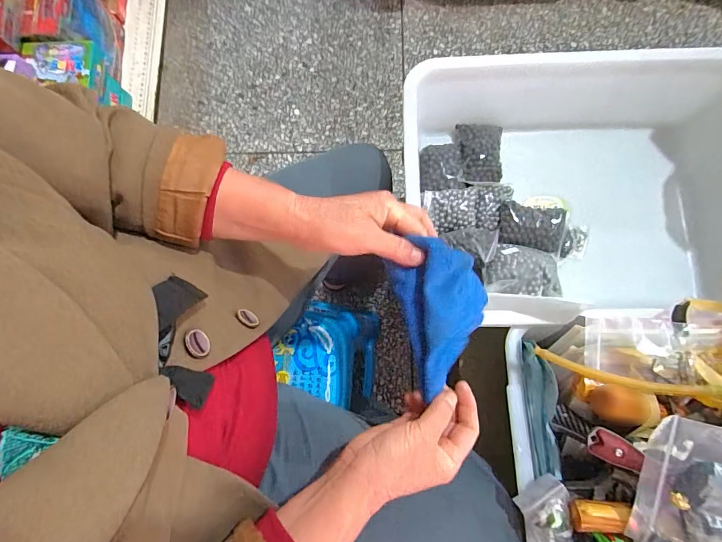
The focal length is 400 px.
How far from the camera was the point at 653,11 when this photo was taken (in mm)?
1293

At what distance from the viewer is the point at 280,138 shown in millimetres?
1149

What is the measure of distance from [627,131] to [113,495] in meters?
0.776

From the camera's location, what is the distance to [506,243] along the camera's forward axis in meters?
0.570

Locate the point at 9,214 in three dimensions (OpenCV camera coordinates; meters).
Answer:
(-0.160, -0.026, 0.181)

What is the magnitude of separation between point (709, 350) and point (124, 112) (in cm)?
60.6

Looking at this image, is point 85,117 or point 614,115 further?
point 614,115

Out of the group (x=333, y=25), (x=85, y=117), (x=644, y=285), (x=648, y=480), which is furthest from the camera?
(x=333, y=25)

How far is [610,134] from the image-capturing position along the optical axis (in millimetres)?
634

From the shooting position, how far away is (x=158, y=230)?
35.2 centimetres

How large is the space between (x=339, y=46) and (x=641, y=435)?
1.208 metres

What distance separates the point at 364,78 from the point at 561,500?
3.738 ft

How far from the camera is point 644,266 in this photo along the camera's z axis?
1.959 feet

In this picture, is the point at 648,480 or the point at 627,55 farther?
the point at 627,55

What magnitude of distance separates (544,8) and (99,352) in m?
1.554

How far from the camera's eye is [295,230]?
0.350 metres

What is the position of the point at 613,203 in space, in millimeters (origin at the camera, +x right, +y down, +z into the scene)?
(389, -104, 610)

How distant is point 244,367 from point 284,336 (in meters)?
0.201

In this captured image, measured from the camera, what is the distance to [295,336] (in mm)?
572

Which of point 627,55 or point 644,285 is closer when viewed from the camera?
point 627,55

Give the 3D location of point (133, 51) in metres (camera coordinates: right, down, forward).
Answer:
(-0.587, -0.567, 1.023)

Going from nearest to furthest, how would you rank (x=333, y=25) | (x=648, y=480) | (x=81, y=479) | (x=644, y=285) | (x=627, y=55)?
(x=81, y=479), (x=648, y=480), (x=627, y=55), (x=644, y=285), (x=333, y=25)

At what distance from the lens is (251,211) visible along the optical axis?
0.350 metres
